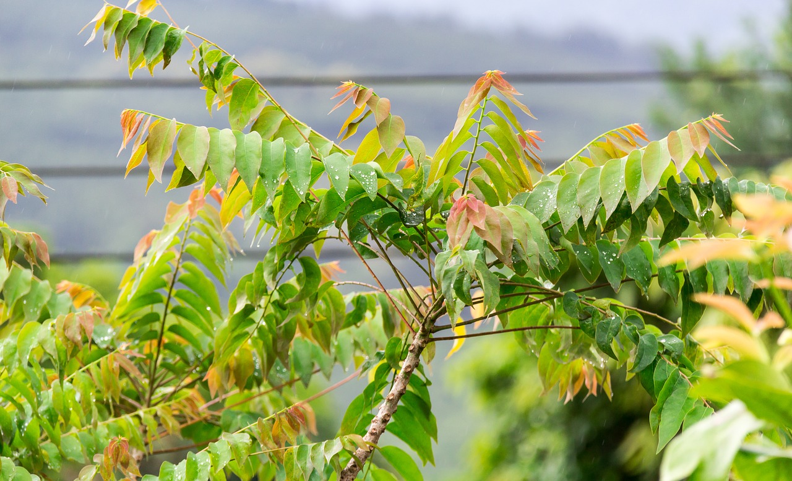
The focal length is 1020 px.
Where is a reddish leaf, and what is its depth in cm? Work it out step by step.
Location: (472, 101)
Edges: (451, 136), (489, 75)
Span in pixels = √((489 − 451)² + (136 − 75)²) = 72 px
True span ≈ 8.6 cm
Depth = focal length × true span / span in pixels = 1020 × 8.6 / 72 = 121.8 cm
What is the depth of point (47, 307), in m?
1.525
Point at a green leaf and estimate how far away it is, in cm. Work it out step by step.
Location: (673, 412)
Edges: (659, 452), (685, 379)
Span in pixels = √((685 − 659)² + (452 − 379)²) = 77 px
True span ≈ 8.9 cm
Depth = focal length × true span / span in pixels = 1020 × 8.9 / 77 = 117.9 cm
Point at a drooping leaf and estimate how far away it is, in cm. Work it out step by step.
Location: (222, 155)
Edges: (220, 130), (223, 189)
Span in pixels = √((223 − 220)² + (189 − 130)²) = 59 px
True span ≈ 6.8 cm
Depth = focal length × true span / span in pixels = 1020 × 6.8 / 59 = 117.6 cm
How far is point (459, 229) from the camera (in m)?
1.101
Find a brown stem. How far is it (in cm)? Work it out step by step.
Location: (500, 332)
Edges: (429, 340), (576, 325)
Span in pixels = √((576 − 429)² + (340 − 325)²) = 148 px
True span ≈ 18.6 cm
Depth = focal length × true span / span in pixels = 1020 × 18.6 / 148 = 128.2 cm
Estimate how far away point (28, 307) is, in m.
1.491
